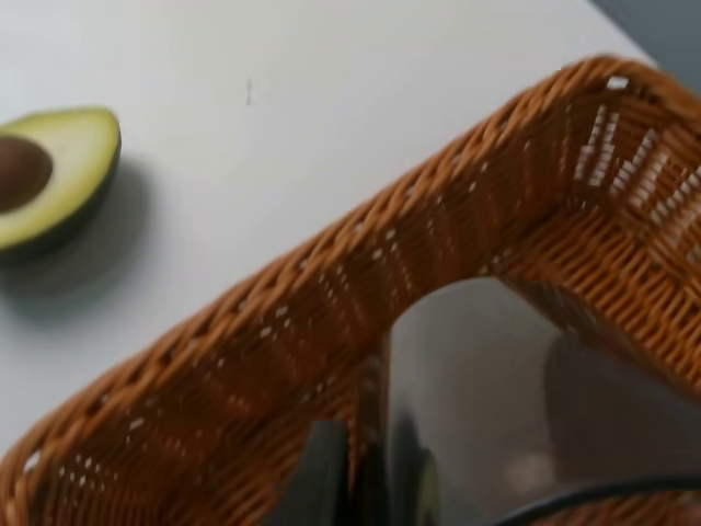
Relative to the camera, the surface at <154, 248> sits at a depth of 29.1 centimeters.
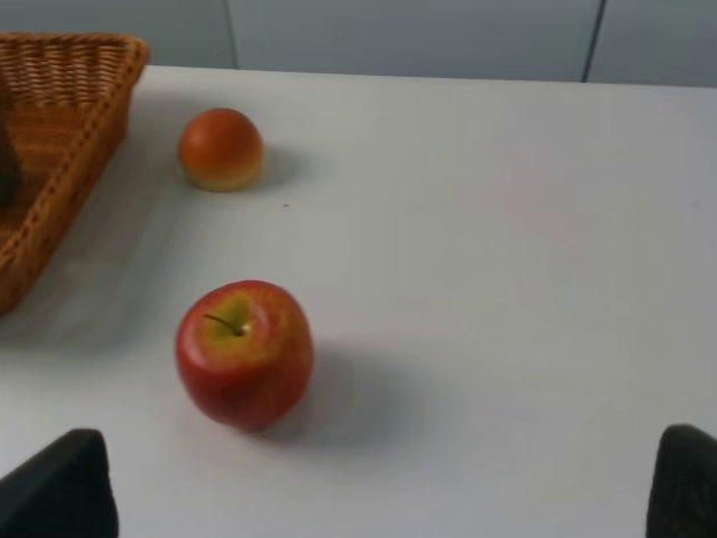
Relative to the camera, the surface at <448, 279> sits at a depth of 48.5 centimeters.
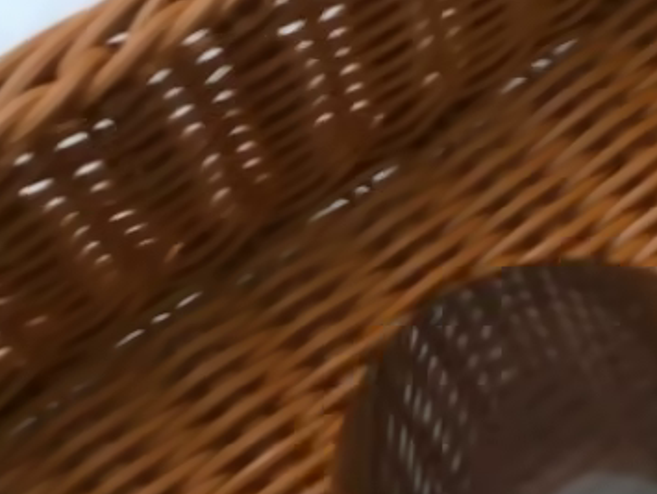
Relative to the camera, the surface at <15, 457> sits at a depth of 20.7 centimeters.
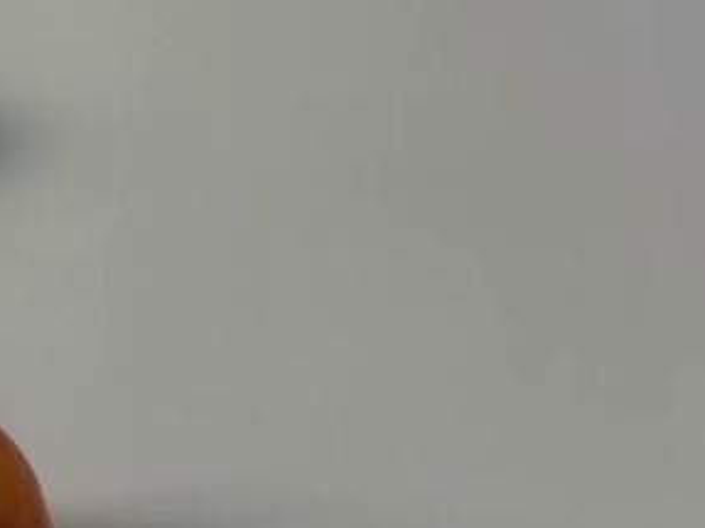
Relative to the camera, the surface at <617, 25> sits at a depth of 61.9 centimeters.
